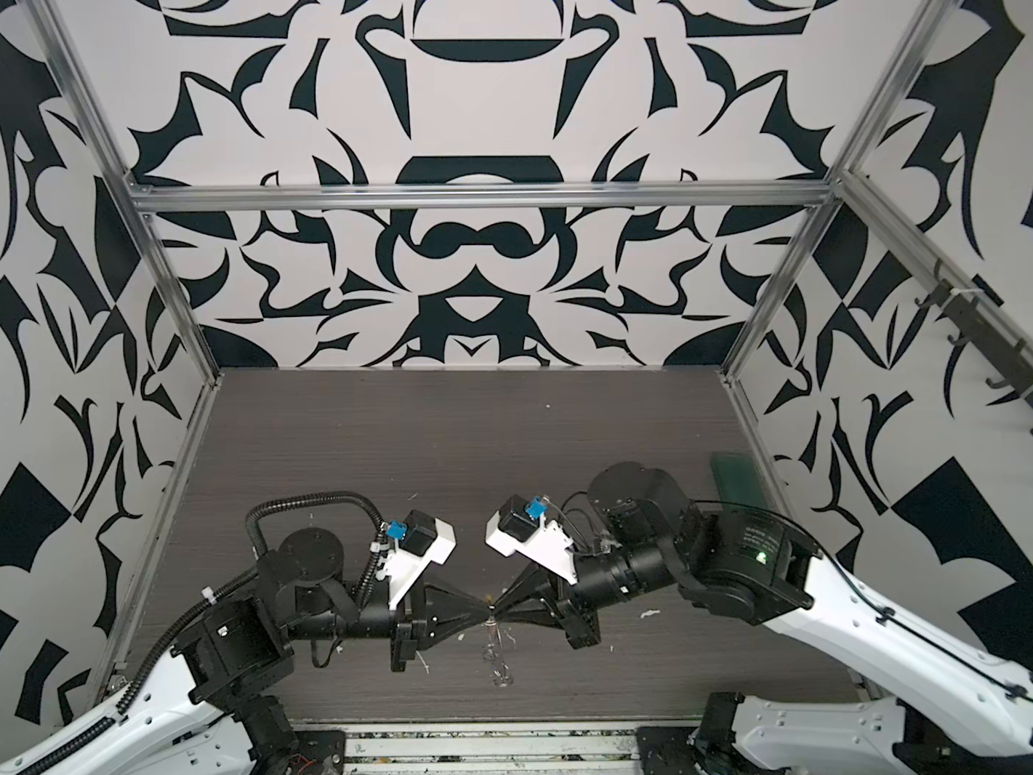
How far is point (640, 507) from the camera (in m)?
0.452
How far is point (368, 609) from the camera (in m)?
0.528
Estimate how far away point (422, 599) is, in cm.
53.1
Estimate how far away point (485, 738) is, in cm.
78.0
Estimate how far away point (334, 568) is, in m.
0.472
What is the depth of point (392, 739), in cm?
78.5
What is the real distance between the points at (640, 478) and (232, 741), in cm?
54.0
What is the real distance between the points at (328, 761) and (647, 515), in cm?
58.2
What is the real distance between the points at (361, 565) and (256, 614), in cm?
11.9
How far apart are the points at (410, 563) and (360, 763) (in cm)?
42.8
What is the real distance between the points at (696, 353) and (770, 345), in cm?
14.9
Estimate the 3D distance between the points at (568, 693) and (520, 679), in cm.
7.2
